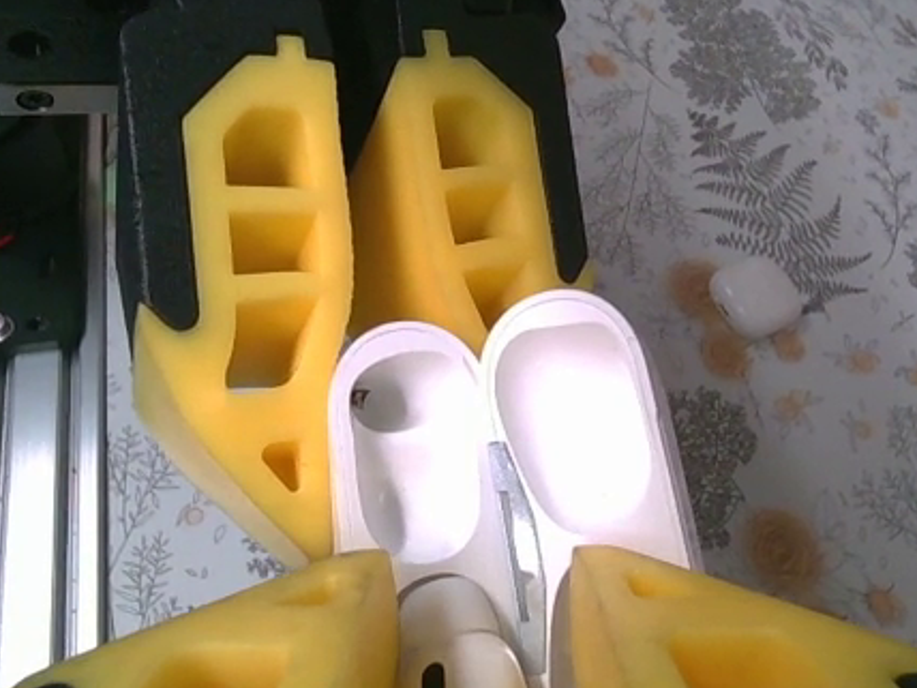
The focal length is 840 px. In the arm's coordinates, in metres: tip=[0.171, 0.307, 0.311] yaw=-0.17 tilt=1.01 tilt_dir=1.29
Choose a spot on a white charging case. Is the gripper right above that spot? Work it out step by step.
White charging case: at (476, 468)
Spot straight below the gripper: (477, 594)
Error right in the picture ≈ 0.000 m
Error up in the picture ≈ 0.015 m
Picture right, in the arm's axes = (cos(yaw), sin(yaw)) = (cos(-0.17), sin(-0.17)) = (0.986, -0.169)
Picture up, in the arm's axes = (-sin(yaw), cos(yaw)) = (0.169, 0.986)
Move = error right × picture right + error up × picture up = 0.000 × (0.986, -0.169) + 0.015 × (0.169, 0.986) = (0.003, 0.015) m
Goal = tip + move = (0.171, 0.307) + (0.003, 0.015) = (0.174, 0.322) m
Distance to move = √(0.003² + 0.015²) = 0.015 m
Lined up (within 0.02 m)? 0.015 < 0.02, so yes
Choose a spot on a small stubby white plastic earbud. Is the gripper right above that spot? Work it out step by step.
Small stubby white plastic earbud: at (757, 296)
Spot straight below the gripper: (477, 594)
Error right in the picture ≈ 0.205 m
Error up in the picture ≈ 0.212 m
Picture right, in the arm's axes = (cos(yaw), sin(yaw)) = (cos(-0.17), sin(-0.17)) = (0.986, -0.169)
Picture up, in the arm's axes = (-sin(yaw), cos(yaw)) = (0.169, 0.986)
Move = error right × picture right + error up × picture up = 0.205 × (0.986, -0.169) + 0.212 × (0.169, 0.986) = (0.238, 0.174) m
Goal = tip + move = (0.171, 0.307) + (0.238, 0.174) = (0.409, 0.481) m
Distance to move = √(0.238² + 0.174²) = 0.295 m
Lined up (within 0.02 m)? 0.295 ≥ 0.02, so no
